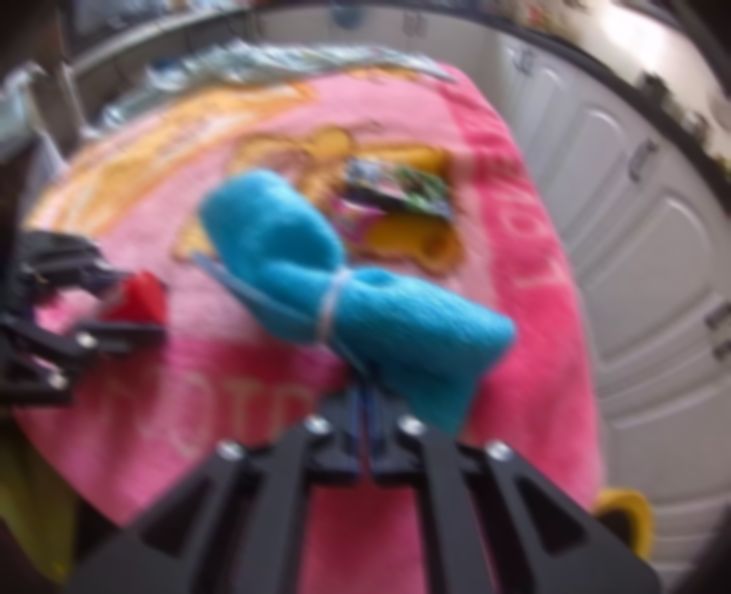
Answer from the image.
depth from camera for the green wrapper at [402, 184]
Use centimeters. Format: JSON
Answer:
{"value_cm": 18.7}
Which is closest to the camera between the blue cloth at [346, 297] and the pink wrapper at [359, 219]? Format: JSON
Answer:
{"value": "blue cloth"}
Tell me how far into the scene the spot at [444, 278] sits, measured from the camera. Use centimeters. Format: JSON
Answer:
{"value_cm": 16.5}
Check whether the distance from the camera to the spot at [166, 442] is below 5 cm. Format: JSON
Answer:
{"value": false}
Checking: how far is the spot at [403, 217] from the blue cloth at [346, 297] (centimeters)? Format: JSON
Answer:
{"value_cm": 10.4}
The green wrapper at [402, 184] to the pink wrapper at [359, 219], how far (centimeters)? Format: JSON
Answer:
{"value_cm": 5.4}
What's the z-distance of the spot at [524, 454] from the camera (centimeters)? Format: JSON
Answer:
{"value_cm": 11.3}
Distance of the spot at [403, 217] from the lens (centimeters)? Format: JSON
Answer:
{"value_cm": 18.6}
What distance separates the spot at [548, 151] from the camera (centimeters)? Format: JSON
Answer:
{"value_cm": 73.2}
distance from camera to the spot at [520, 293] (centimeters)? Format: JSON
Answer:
{"value_cm": 16.3}
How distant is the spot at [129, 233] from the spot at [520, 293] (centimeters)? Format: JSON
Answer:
{"value_cm": 30.7}
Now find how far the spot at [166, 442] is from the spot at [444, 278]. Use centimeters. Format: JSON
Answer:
{"value_cm": 18.9}
